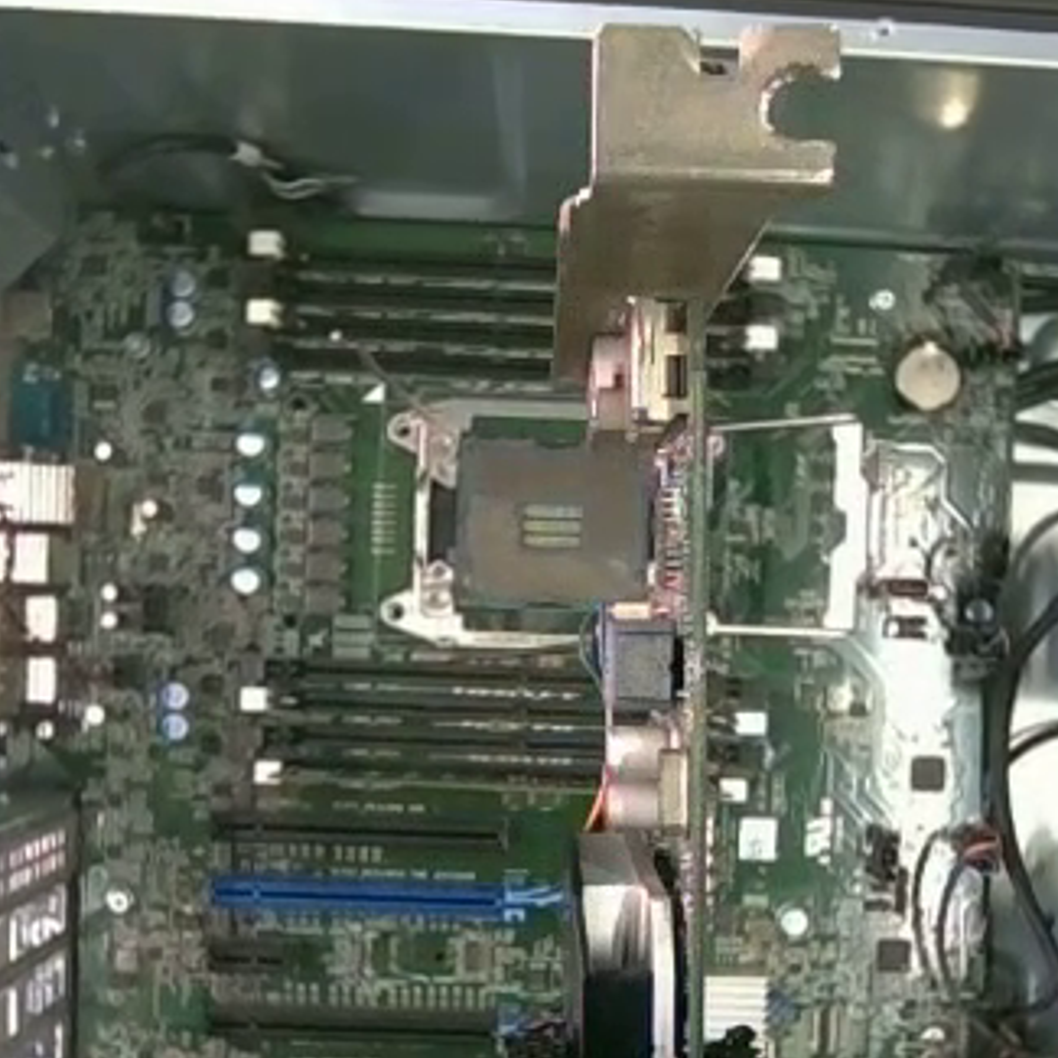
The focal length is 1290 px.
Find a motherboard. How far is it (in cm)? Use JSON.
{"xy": [330, 584], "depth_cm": 39.3}
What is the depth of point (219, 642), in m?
0.393
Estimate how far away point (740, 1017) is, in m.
0.402
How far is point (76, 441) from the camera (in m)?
0.388
